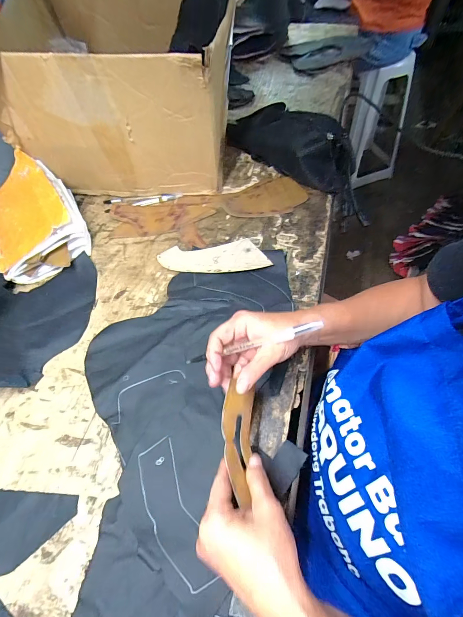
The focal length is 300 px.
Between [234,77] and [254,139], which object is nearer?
[254,139]

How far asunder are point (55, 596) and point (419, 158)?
2.122 m

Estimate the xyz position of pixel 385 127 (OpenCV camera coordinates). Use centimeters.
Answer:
(96.8, -113.2, 183.0)

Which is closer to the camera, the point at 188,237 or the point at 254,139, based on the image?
the point at 188,237

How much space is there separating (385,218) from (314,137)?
130.5cm

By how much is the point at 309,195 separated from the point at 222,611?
60.3cm

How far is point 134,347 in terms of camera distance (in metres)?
0.427

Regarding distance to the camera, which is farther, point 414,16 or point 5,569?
point 414,16

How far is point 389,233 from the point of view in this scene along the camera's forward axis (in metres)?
1.628

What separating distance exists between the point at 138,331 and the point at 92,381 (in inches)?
3.52

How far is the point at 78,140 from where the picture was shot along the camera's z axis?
49.9 centimetres

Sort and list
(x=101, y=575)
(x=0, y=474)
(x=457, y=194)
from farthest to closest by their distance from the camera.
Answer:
(x=457, y=194) > (x=0, y=474) > (x=101, y=575)

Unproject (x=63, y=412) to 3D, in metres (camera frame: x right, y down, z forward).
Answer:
(-0.213, 0.133, 0.388)

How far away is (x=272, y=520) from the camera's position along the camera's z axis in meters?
0.227

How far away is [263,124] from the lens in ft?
2.066

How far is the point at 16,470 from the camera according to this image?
35.4 cm

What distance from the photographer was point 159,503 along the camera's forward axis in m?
0.317

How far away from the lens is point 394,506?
0.246 m

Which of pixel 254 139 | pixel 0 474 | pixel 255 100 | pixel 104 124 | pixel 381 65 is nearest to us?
pixel 0 474

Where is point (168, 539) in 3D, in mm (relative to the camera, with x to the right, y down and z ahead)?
(-62, 230, 297)

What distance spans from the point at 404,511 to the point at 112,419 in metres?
0.318

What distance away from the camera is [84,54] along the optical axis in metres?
0.398

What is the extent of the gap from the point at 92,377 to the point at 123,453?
11.1 centimetres
